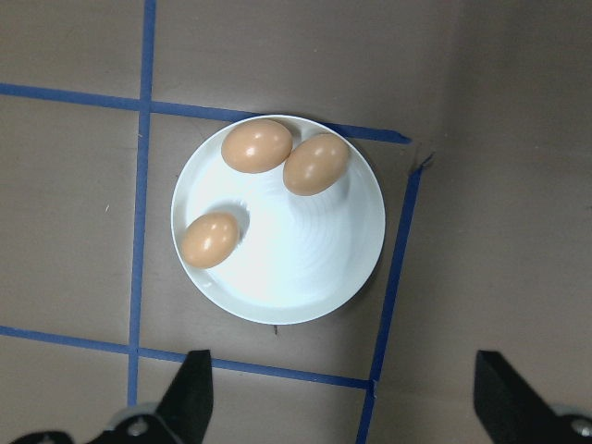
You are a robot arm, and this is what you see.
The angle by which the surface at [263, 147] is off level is 11 degrees.
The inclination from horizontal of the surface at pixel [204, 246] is 7 degrees.
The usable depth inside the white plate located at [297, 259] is 1.3 centimetres.
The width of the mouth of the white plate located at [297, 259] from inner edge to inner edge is 17.5 centimetres.
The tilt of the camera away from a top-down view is 14 degrees.
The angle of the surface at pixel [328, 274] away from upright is 84 degrees.
